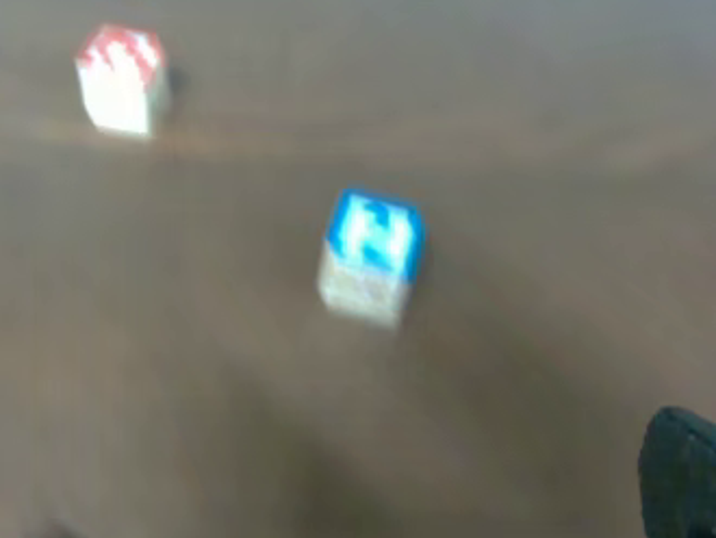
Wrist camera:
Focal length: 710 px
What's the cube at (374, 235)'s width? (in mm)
That'd be about 33 mm.
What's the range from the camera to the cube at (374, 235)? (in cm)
It's roughly 25.3 cm from the lens.
